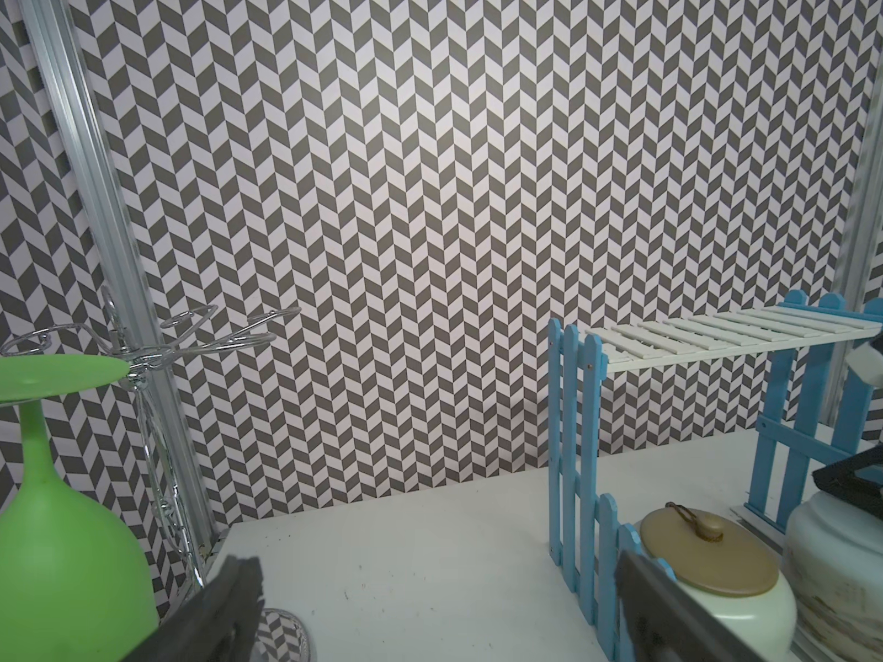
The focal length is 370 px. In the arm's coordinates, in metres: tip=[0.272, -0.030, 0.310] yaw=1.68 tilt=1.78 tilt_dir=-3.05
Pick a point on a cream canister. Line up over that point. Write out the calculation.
Cream canister: at (717, 579)
Going straight down, the gripper lands: below the image
Gap right in the image ≈ 0.225 m
Gap up in the image ≈ 0.164 m
Image right, in the arm's axes = (cos(yaw), sin(yaw)) = (cos(1.68), sin(1.68)) = (-0.109, 0.994)
Image up, in the arm's axes = (-sin(yaw), cos(yaw)) = (-0.994, -0.109)
Move = gap right × image right + gap up × image up = 0.225 × (-0.109, 0.994) + 0.164 × (-0.994, -0.109) = (-0.188, 0.206) m
Goal = tip + move = (0.272, -0.030) + (-0.188, 0.206) = (0.084, 0.176) m
Length of the move = √((-0.188)² + 0.206²) = 0.279 m
Already lined up (within 0.02 m)? 0.279 ≥ 0.02, so no
